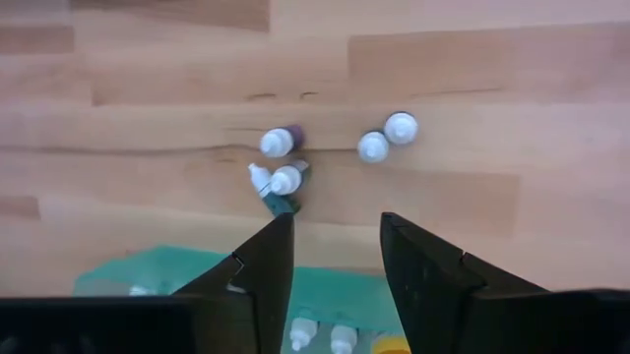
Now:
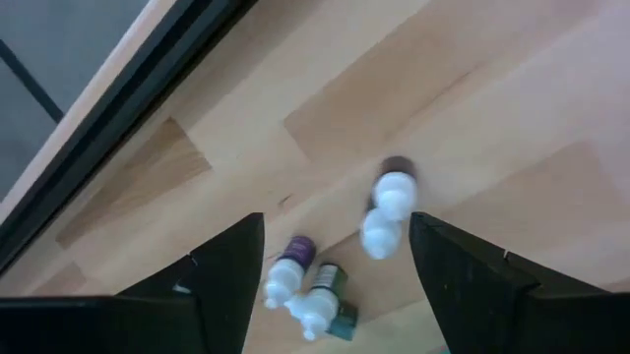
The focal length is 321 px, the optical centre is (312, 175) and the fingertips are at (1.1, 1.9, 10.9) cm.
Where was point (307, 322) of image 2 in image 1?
[277, 179]
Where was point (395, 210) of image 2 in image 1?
[397, 136]
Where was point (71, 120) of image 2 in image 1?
out of view
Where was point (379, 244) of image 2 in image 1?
[374, 150]
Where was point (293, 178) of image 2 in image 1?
[326, 82]
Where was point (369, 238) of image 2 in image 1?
[368, 143]
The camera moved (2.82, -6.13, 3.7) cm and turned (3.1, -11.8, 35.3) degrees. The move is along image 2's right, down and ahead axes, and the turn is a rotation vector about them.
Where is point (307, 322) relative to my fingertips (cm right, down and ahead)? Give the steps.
In image 1: (277, 179)
Lens distortion: small
Without the rotation = (277, 179) rotated by (-3.1, 11.8, -35.3) degrees = (353, 195)
Parallax in y = 195 - 322 = -127 px
Pixels from centre = 195 - 175 = 20 px
Depth = (focal length * move down - pixels from centre * move ahead) / parallax = (321 * (-6.13) - 20 * 3.7) / (-127) = (-1967.73 - 74) / (-127) = -2041.73 / (-127) = 16.1 cm
Right of the camera = (x - centre x) * depth / focal length = (307 - 312) * 16.1 / 321 = -0.3 cm
Down from the camera = (y - centre y) * depth / focal length = (322 - 175) * 16.1 / 321 = 7.4 cm
Offset = (right, down, depth) - fingertips = (-0.3, 7.4, 16.1) - (1.1, 1.9, 10.9) = (-1.4, 5.5, 5.2) cm
Would closing now pinch that exact spot? no
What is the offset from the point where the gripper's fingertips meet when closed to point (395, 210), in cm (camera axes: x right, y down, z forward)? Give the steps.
In image 1: (397, 136)
Lens distortion: small
Without the rotation = (397, 136) rotated by (-3.1, 11.8, -35.3) degrees = (431, 86)
Parallax in y = 86 - 210 = -124 px
Pixels from centre = 86 - 175 = -89 px
Depth = (focal length * move down - pixels from centre * move ahead) / parallax = (321 * (-6.13) - (-89) * 3.7) / (-124) = (-1967.73 - (-329.3)) / (-124) = -1638.43 / (-124) = 13.2 cm
Right of the camera = (x - centre x) * depth / focal length = (395 - 312) * 13.2 / 321 = 3.4 cm
Down from the camera = (y - centre y) * depth / focal length = (210 - 175) * 13.2 / 321 = 1.4 cm
Offset = (right, down, depth) - fingertips = (3.4, 1.4, 13.2) - (1.1, 1.9, 10.9) = (2.3, -0.5, 2.3) cm
Would closing now pinch that exact spot? no
